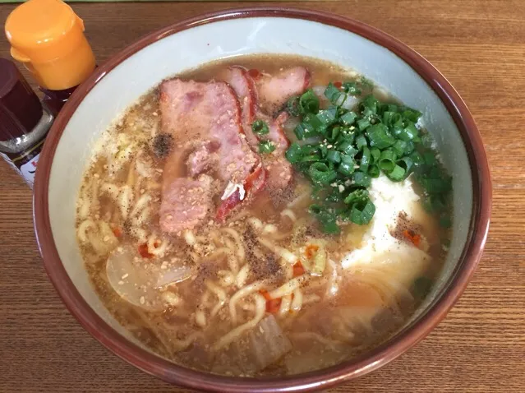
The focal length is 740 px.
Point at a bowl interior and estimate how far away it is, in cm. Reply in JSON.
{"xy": [223, 47], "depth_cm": 33.2}
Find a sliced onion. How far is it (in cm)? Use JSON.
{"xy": [141, 278], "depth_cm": 27.9}
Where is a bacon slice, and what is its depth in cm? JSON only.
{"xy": [192, 143], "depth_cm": 31.0}
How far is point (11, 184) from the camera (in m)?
0.32
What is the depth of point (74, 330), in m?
0.28
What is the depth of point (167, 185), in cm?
30.0
